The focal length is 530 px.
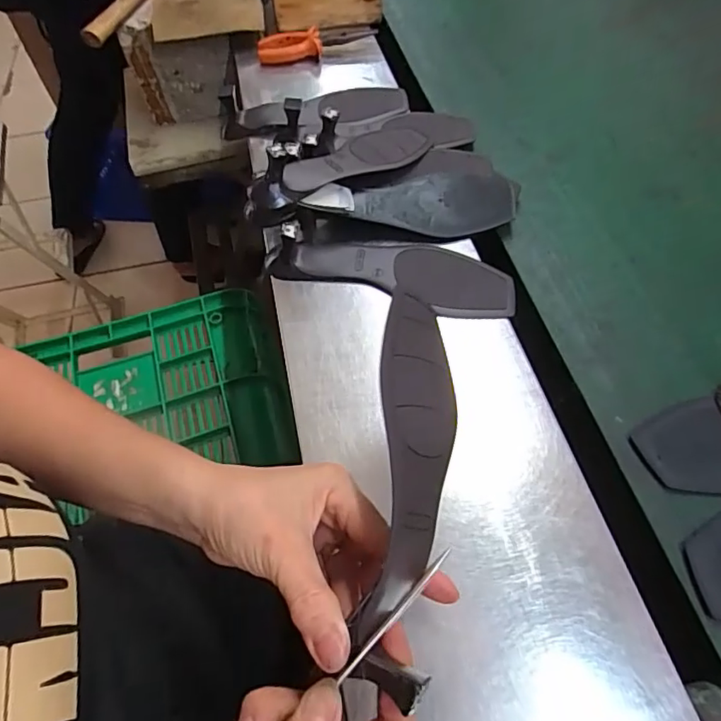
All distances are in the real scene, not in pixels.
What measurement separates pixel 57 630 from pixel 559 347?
41.1 cm

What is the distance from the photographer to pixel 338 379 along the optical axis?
0.436 metres

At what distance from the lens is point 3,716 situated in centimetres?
17.9

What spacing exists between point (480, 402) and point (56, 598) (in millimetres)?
309

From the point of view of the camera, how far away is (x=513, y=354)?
443 millimetres

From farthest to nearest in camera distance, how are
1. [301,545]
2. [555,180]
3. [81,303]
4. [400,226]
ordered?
[81,303]
[555,180]
[400,226]
[301,545]

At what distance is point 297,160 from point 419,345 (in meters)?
0.290

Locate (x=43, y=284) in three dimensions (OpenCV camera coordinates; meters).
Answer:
(-0.972, -0.235, 1.611)

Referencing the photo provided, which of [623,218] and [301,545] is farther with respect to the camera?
[623,218]

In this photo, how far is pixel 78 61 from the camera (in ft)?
3.329

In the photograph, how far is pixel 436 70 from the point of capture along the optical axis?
74.0 centimetres

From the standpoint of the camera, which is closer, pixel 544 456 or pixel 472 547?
pixel 472 547

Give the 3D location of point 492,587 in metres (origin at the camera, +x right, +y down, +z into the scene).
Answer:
(0.086, 0.147, 0.346)

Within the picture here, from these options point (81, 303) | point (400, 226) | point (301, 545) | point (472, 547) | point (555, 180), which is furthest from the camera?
point (81, 303)

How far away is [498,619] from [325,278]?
0.311 metres

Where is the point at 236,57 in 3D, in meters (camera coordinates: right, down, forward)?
(-0.174, -0.425, 0.728)

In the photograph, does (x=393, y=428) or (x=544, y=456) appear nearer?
(x=393, y=428)

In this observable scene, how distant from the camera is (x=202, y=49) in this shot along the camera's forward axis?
2.457 feet

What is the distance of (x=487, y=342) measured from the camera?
449 millimetres

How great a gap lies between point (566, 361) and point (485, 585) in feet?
0.685

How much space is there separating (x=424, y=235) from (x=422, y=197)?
0.135 feet

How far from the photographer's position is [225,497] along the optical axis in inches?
10.91

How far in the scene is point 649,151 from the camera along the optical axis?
59.3 cm
